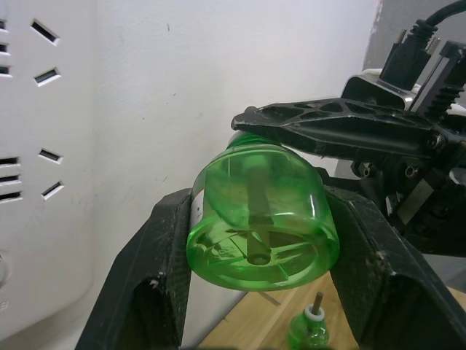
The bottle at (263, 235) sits 7.0 cm from the camera.
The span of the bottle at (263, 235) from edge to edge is 3.7 cm.
